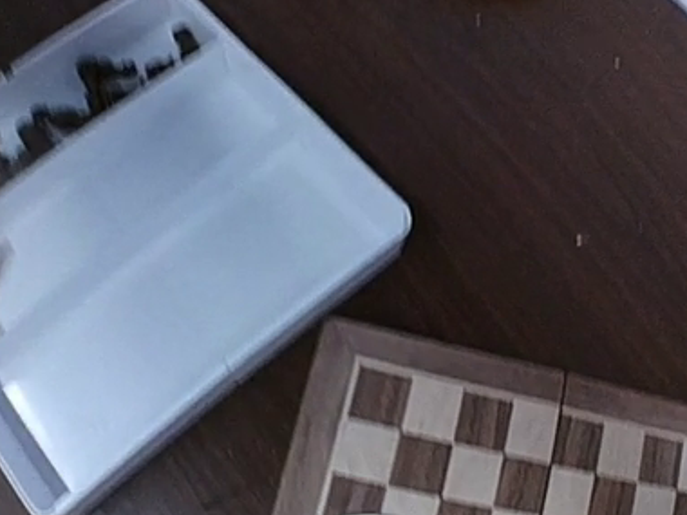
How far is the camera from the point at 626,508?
0.308m

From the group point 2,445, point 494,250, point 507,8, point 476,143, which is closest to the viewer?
point 2,445

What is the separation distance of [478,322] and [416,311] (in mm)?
39

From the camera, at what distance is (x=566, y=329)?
0.373 metres

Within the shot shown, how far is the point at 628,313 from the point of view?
0.381 meters

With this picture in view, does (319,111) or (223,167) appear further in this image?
(319,111)

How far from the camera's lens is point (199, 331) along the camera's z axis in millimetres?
354

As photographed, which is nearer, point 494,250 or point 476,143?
point 494,250

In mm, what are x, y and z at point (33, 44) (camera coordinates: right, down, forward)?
(-249, -174, 432)

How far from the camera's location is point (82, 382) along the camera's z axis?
0.337 metres

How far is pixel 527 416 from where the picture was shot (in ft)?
1.068

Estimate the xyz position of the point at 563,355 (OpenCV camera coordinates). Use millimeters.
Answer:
(138, 60, 367)

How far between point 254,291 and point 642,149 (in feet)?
1.021

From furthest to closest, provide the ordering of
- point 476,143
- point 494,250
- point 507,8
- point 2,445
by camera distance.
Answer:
point 507,8
point 476,143
point 494,250
point 2,445

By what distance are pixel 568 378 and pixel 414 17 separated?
0.983ft

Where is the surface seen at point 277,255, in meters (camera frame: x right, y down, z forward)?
(-0.040, -0.001, 0.374)

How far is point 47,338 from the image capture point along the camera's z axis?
345mm

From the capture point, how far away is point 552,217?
1.321ft

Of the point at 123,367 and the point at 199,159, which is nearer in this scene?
the point at 123,367

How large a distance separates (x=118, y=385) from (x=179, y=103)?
19.7cm

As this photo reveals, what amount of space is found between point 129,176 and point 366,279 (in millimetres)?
170

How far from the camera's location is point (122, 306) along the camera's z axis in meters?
0.356

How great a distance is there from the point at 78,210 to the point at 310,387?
7.59 inches
